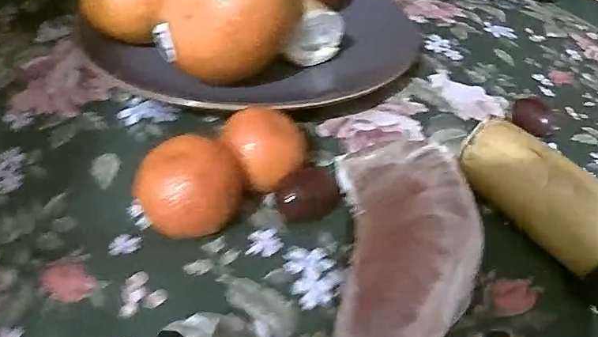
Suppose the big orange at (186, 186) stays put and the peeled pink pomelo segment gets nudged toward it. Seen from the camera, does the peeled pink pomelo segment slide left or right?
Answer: Left
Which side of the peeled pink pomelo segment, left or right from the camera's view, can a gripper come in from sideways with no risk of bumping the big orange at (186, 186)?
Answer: Right
